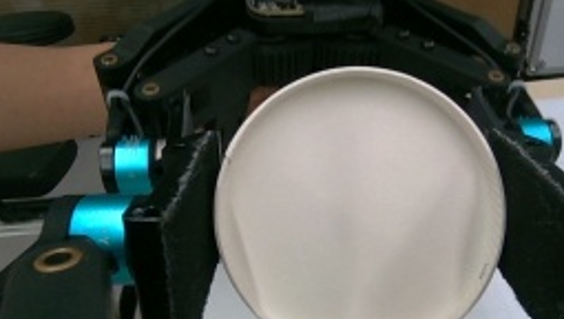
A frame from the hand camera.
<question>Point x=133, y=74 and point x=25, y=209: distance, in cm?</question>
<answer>About 166.0cm.</answer>
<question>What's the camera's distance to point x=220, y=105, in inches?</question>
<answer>Roughly 6.3in.</answer>
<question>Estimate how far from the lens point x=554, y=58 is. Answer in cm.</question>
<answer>187.3cm from the camera.</answer>
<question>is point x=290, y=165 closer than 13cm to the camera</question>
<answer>Yes.</answer>
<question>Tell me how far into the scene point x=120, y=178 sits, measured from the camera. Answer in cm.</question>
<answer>Approximately 12.7cm.</answer>
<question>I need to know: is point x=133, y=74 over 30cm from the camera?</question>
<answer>No.</answer>
